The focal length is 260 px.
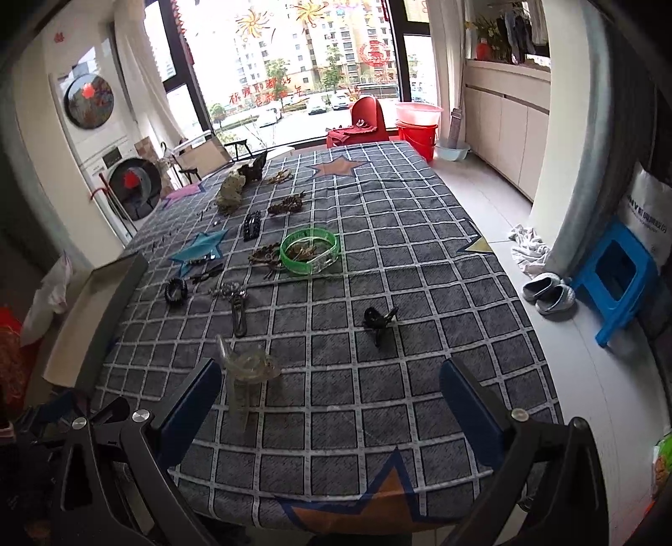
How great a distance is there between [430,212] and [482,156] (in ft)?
5.87

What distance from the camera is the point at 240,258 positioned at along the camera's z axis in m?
0.36

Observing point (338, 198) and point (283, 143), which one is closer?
point (338, 198)

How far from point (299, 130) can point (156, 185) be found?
1.30 metres

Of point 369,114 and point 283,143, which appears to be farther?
point 283,143

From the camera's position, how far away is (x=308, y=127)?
195.5 cm

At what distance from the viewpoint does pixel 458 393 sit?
84 millimetres

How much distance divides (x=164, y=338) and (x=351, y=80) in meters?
2.27

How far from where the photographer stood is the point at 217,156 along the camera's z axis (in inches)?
64.41

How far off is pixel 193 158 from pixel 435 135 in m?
1.85

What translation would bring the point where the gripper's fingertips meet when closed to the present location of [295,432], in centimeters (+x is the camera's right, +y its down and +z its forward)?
(-2.9, 8.5, 6.0)

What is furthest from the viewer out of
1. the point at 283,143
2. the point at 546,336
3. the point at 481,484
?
the point at 283,143

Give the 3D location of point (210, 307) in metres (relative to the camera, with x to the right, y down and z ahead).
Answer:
(-0.153, 0.026, 0.308)

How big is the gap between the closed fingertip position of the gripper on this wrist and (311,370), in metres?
0.11

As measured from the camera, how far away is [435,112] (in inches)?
58.33

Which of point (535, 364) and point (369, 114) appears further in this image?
point (369, 114)

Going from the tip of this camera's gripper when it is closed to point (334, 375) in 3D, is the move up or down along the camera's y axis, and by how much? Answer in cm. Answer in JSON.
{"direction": "down", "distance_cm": 4.2}

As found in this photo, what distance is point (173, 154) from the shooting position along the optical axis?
1.49 meters

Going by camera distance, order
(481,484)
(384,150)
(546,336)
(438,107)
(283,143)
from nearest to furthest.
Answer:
1. (481,484)
2. (384,150)
3. (546,336)
4. (438,107)
5. (283,143)

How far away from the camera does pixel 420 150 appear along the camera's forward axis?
5.485ft

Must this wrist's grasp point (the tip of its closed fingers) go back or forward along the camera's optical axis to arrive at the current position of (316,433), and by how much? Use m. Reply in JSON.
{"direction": "forward", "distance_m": 0.058}

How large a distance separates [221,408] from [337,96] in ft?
7.57

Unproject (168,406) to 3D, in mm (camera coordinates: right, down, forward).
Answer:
(-55, 41, 70)

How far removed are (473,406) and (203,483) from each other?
8.91 inches

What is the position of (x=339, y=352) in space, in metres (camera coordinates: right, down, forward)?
(0.010, 0.061, 0.237)

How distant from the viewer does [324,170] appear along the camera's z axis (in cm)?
53.4

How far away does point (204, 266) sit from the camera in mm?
373
